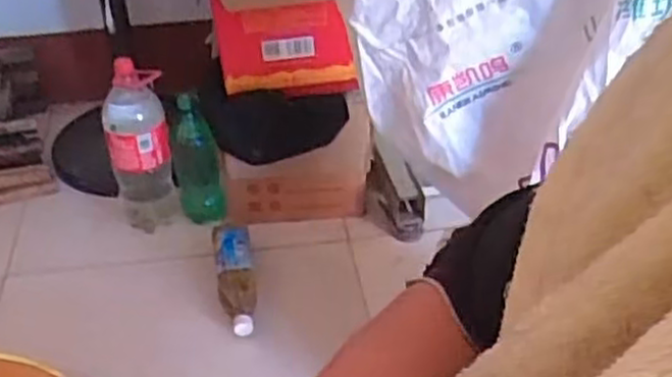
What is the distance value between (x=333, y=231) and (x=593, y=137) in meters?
1.146

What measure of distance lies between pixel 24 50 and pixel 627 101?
5.683 ft

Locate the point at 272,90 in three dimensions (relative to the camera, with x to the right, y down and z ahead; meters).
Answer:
(-0.106, -0.164, 1.297)

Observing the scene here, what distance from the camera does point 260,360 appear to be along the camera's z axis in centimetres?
119.8

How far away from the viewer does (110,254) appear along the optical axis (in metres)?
1.354

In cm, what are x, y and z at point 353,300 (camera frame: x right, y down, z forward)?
(2.7, 18.1, 127.6)

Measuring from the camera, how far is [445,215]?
1.519 metres

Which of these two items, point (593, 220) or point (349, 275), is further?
point (349, 275)

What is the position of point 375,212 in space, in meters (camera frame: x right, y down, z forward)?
(0.070, 0.043, 1.423)

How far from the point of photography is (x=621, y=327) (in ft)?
0.761

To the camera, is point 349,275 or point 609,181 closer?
point 609,181

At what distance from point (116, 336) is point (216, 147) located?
35.7cm

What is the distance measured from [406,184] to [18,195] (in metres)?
0.760

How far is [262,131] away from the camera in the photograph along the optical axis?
130.9 centimetres

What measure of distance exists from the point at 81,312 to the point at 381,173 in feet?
1.855

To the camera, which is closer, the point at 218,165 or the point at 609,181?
the point at 609,181

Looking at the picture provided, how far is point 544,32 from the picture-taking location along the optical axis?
82.3 centimetres

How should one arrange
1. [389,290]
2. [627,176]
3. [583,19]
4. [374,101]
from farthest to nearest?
[389,290] > [374,101] > [583,19] > [627,176]

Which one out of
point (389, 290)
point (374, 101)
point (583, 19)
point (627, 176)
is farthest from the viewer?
point (389, 290)

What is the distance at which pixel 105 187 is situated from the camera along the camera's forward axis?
65.19 inches

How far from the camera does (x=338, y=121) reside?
1312 millimetres

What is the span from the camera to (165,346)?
1226mm

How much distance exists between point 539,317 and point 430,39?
61.6cm
